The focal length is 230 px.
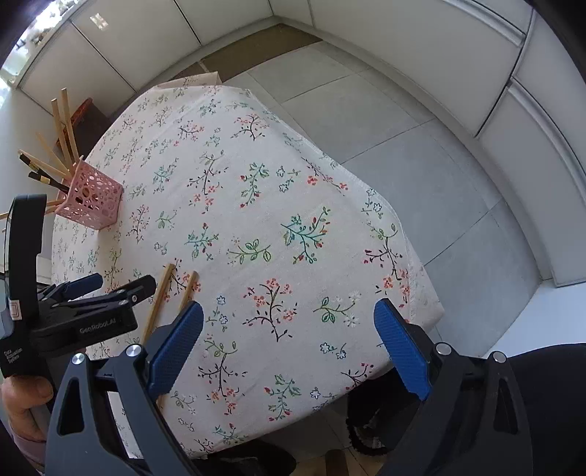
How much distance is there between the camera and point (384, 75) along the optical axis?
0.56 metres

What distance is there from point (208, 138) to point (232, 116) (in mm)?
46

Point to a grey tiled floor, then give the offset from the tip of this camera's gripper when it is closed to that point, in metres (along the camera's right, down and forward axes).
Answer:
(421, 145), offset (0.345, -0.287, 0.349)

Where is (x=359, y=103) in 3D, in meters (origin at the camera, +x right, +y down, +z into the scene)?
(0.205, -0.403, 0.548)

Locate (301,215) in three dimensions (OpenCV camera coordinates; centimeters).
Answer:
(1.2, -2.5, 21.3)

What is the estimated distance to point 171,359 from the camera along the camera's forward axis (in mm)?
73

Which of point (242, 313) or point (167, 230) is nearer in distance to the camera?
point (242, 313)

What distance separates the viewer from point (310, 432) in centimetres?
37.6

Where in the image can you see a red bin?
[86, 114]

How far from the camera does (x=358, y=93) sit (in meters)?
0.56

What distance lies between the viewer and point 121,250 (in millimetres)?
261

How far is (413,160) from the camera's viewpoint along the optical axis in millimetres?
475

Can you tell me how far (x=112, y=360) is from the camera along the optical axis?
0.182ft

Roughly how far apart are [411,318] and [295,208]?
0.485 ft

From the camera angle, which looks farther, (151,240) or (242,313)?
(151,240)

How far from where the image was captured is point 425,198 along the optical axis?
1.470 feet

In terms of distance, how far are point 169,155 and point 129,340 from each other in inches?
10.57

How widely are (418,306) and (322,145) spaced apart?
1.567 ft

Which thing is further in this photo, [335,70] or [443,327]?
[335,70]
